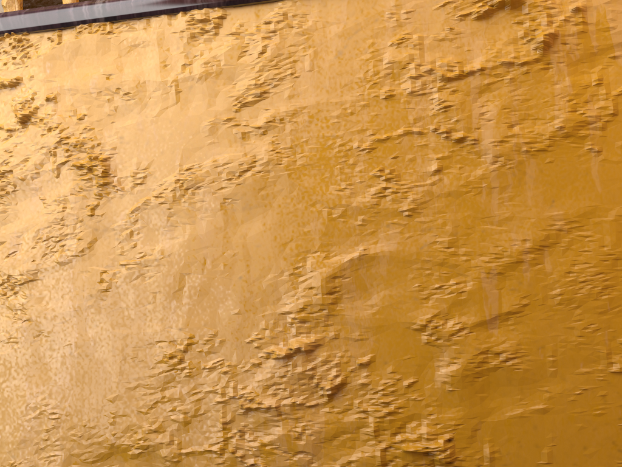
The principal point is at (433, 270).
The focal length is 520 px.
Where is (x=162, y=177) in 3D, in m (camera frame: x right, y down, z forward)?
(-0.54, -0.18, 1.02)

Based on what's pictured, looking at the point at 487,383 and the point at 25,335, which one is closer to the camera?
the point at 487,383

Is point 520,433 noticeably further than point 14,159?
No

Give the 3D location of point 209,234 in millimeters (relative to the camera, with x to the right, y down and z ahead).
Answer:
(-443, -71, 1010)

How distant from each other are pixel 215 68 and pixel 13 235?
1.73 ft

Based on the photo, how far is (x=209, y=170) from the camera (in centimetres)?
101

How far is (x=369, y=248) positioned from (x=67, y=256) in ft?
2.01

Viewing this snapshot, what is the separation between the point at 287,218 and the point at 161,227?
0.26 meters

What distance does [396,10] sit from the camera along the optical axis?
99cm

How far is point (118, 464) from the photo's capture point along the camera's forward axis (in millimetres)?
1021

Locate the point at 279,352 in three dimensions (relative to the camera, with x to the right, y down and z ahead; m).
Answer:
(-0.29, 0.15, 0.98)

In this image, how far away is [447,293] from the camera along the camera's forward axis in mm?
964

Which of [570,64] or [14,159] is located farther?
[14,159]

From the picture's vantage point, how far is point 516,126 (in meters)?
0.96

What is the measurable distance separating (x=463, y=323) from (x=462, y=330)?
0.04 ft

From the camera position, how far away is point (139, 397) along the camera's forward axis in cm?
101

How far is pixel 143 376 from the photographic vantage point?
40.0 inches

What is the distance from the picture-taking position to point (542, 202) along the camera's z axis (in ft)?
3.14

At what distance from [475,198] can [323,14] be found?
47cm

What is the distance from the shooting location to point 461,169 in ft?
3.18

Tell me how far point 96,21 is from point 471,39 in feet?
2.46
